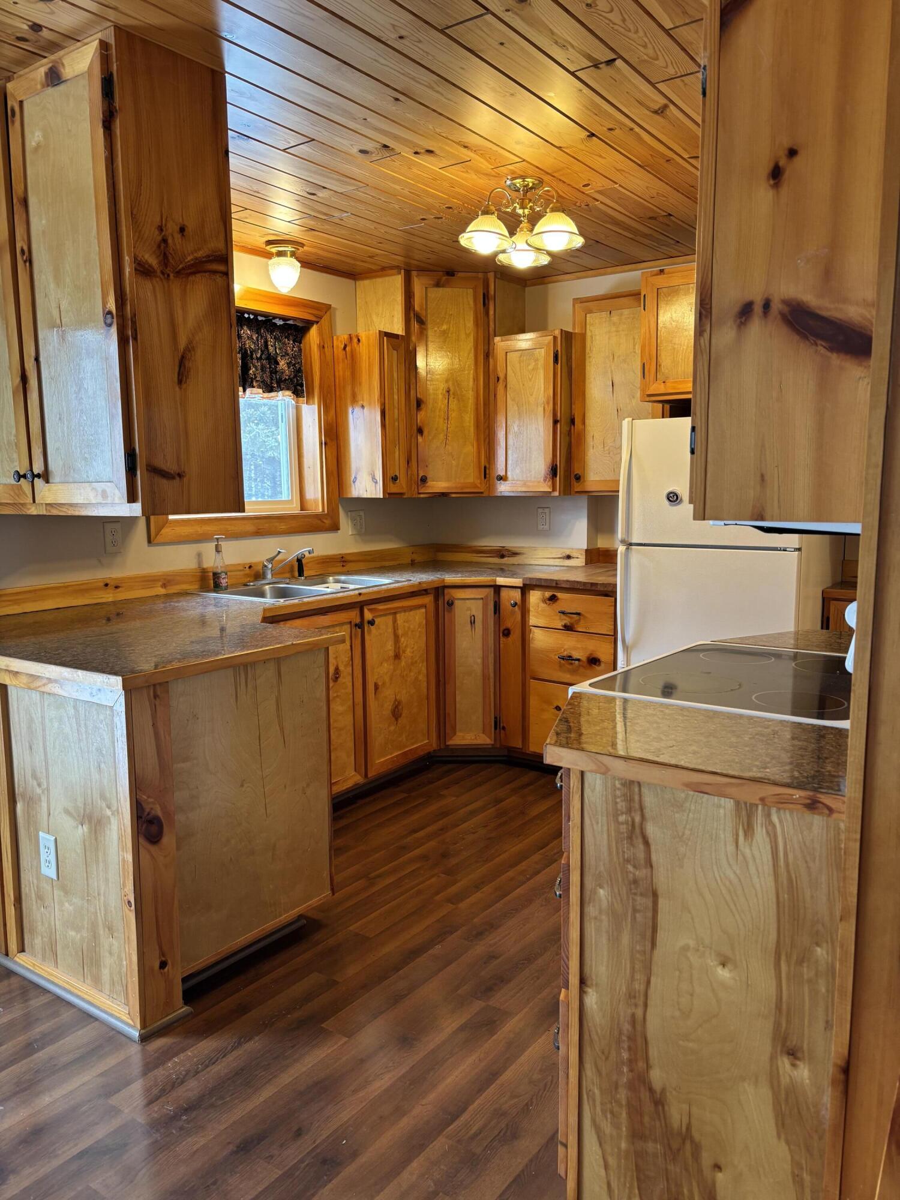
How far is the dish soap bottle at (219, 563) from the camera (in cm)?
376.4
